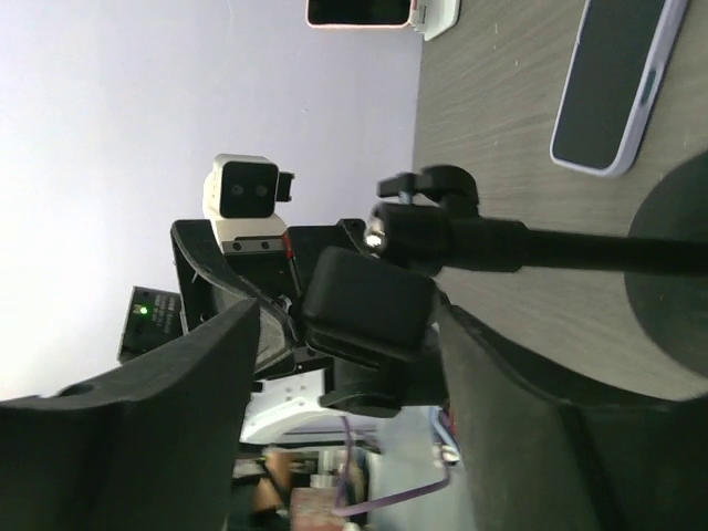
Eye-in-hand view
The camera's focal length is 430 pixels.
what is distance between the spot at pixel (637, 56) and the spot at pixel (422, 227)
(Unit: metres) 0.199 metres
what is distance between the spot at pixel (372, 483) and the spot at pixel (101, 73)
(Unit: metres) 0.871 metres
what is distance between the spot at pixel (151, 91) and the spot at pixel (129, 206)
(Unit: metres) 0.184 metres
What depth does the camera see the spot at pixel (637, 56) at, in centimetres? 25.0 centimetres
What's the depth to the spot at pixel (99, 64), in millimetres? 656 millimetres
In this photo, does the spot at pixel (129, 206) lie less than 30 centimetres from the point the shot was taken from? No
